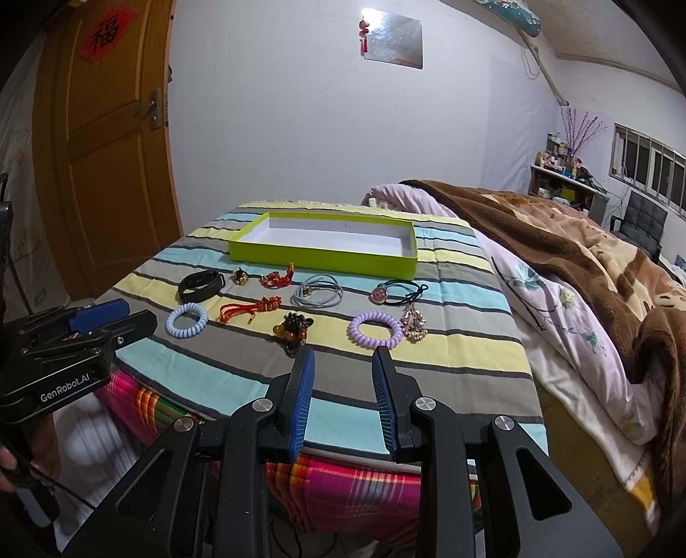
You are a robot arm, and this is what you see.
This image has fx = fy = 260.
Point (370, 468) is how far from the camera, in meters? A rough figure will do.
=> around 0.14 meters
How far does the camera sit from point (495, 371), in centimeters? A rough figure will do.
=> around 21 centimeters
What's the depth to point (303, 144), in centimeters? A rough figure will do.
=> around 131 centimeters
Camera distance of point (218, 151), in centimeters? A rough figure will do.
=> around 119 centimeters
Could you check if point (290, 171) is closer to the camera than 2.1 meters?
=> yep
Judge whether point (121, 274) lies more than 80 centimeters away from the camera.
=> yep
